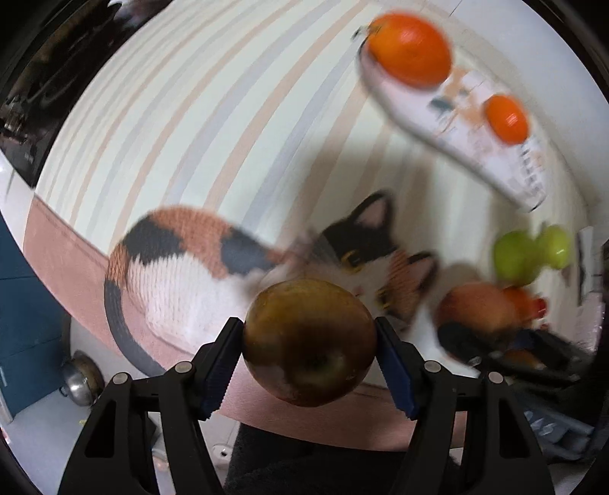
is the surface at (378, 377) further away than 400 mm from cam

No.

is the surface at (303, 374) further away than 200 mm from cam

No.

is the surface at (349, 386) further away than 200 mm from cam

No.

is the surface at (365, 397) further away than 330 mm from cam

No.

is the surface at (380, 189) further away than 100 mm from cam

Yes.

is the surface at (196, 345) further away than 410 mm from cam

No.

